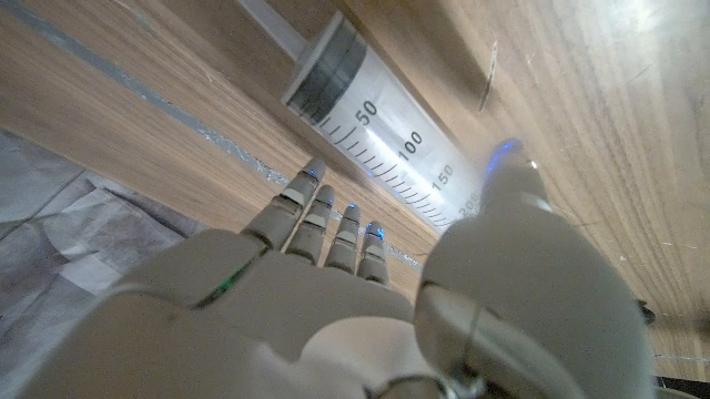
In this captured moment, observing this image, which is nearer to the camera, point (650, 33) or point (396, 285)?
point (650, 33)

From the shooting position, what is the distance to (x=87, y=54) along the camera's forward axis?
0.606ft

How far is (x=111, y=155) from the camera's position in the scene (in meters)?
0.301

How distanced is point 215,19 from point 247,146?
0.102 m

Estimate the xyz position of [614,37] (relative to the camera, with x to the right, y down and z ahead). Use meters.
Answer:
(0.112, -0.070, 0.109)

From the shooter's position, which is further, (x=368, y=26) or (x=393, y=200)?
(x=393, y=200)

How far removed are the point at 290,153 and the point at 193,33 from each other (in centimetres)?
9.8

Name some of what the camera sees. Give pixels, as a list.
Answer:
- syringe [387,144]

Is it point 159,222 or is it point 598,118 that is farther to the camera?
point 159,222

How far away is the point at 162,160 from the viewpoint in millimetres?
283

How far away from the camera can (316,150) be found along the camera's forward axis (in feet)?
0.699

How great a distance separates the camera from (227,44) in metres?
0.153

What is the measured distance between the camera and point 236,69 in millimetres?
166

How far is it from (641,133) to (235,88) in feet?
0.837

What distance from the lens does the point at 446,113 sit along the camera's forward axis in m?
0.158

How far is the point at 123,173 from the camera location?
335mm

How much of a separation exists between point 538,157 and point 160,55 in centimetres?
26.7

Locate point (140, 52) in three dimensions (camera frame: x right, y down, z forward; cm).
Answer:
(-15.2, -10.0, 17.3)
